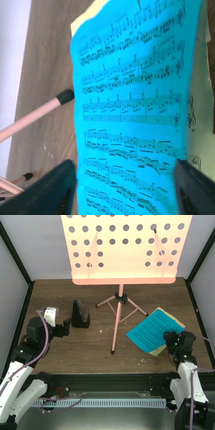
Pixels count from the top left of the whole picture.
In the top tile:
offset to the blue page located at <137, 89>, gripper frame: Right by 1.1 centimetres / up by 1.5 centimetres / forward by 9.0 centimetres.
